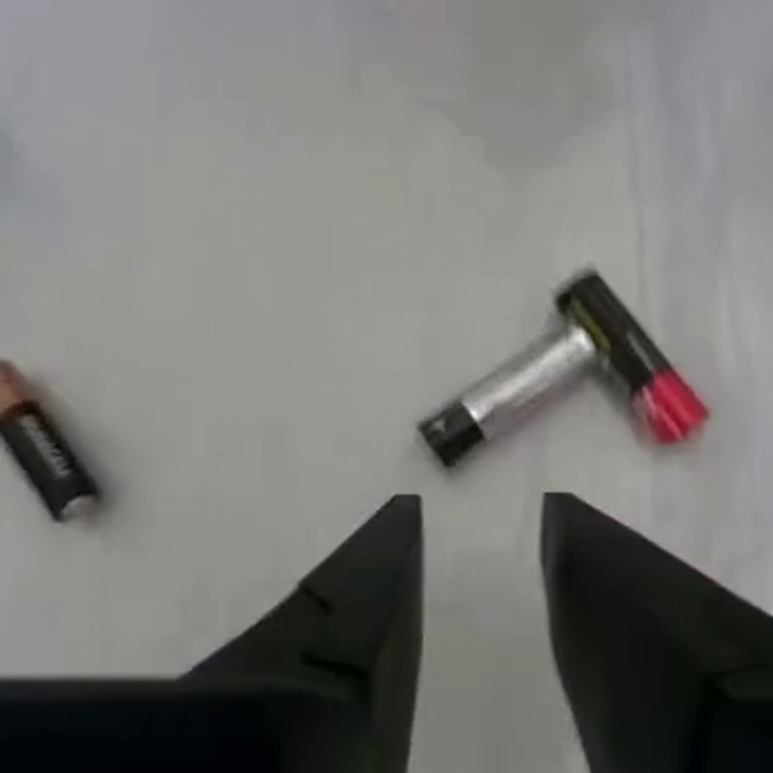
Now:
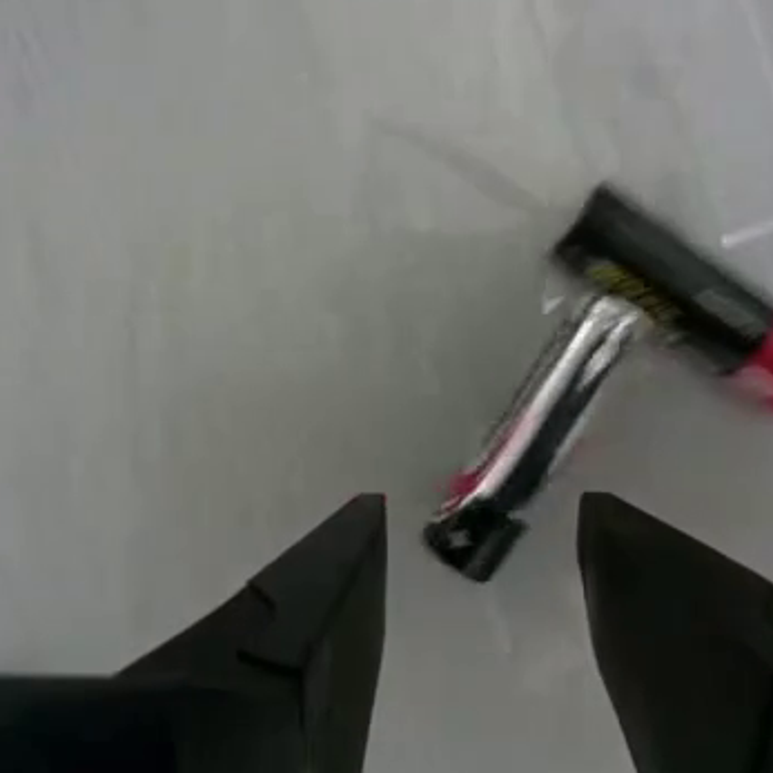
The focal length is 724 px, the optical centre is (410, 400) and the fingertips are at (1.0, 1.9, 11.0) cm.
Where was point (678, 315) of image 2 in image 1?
[612, 349]
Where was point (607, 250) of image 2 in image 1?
[582, 298]
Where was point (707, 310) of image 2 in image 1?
[628, 347]
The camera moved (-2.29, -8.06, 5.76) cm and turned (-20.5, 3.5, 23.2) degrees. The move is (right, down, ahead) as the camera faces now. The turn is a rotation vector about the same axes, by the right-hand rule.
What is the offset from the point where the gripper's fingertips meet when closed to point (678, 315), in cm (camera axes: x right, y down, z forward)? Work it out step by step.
In image 1: (612, 349)
Lens distortion: small
Without the rotation = (612, 349) rotated by (20.5, -3.5, -23.2) degrees = (491, 2)
Shift in y = 2 - 315 = -313 px
Pixels from centre = 2 - 400 = -398 px
Depth = (focal length * move down - pixels from centre * move ahead) / shift = (724 * (-8.06) - (-398) * 5.76) / (-313) = (-5835.44 - (-2292.48)) / (-313) = -3542.96 / (-313) = 11.3 cm
Right of the camera = (x - centre x) * depth / focal length = (678 - 410) * 11.3 / 724 = 4.2 cm
Down from the camera = (y - centre y) * depth / focal length = (315 - 400) * 11.3 / 724 = -1.3 cm
Offset = (right, down, depth) - fingertips = (4.2, -1.3, 11.3) - (1.0, 1.9, 11.0) = (3.2, -3.2, 0.3) cm
Would closing now pinch that exact spot? no
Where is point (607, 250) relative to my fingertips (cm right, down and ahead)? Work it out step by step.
In image 1: (582, 298)
Lens distortion: small
Without the rotation = (582, 298) rotated by (20.5, -3.5, -23.2) degrees = (440, -45)
Shift in y = -45 - 250 = -295 px
Pixels from centre = -45 - 400 = -445 px
Depth = (focal length * move down - pixels from centre * move ahead) / shift = (724 * (-8.06) - (-445) * 5.76) / (-295) = (-5835.44 - (-2563.2)) / (-295) = -3272.24 / (-295) = 11.1 cm
Right of the camera = (x - centre x) * depth / focal length = (607 - 410) * 11.1 / 724 = 3.0 cm
Down from the camera = (y - centre y) * depth / focal length = (250 - 400) * 11.1 / 724 = -2.3 cm
Offset = (right, down, depth) - fingertips = (3.0, -2.3, 11.1) - (1.0, 1.9, 11.0) = (2.0, -4.2, 0.1) cm
Would closing now pinch that exact spot? no
